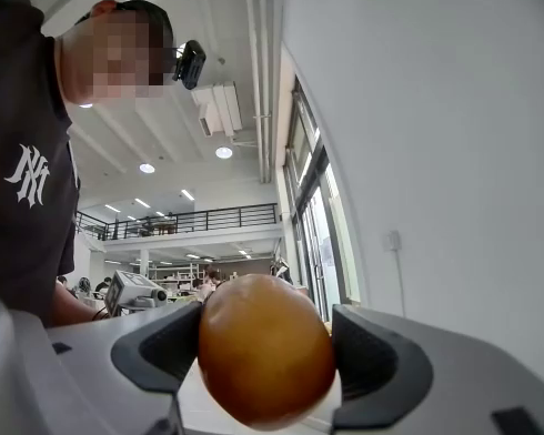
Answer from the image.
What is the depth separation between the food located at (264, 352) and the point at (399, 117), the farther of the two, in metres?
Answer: 0.51 m
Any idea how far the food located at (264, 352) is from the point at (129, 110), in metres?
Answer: 5.84 m
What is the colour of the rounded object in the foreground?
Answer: The rounded object is brownish orange.
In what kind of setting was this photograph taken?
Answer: A large indoor workspace
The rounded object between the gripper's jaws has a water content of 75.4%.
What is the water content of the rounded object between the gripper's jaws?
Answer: Its water content is 75.4%.
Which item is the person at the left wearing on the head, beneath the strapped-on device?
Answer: Cap
